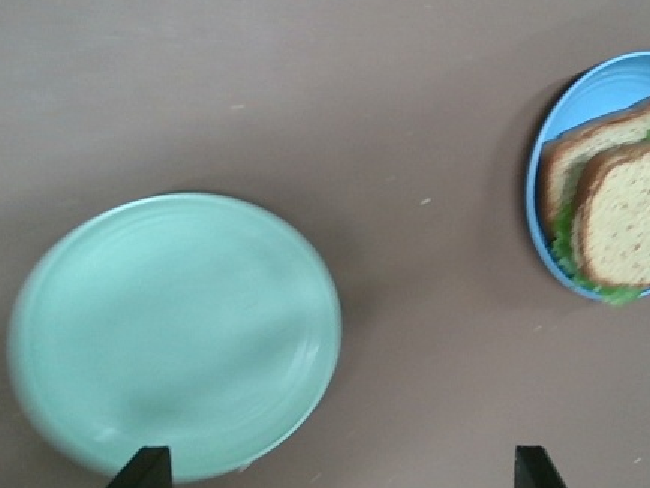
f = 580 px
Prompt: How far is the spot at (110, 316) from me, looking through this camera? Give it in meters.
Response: 0.383 m

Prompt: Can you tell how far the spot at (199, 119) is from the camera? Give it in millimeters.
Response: 377 mm

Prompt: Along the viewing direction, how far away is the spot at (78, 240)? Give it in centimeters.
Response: 35.4 cm

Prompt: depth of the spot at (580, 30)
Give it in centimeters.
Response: 42.1 cm

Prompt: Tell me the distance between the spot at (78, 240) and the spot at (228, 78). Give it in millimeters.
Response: 134 mm

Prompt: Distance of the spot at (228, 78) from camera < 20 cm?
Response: Nope

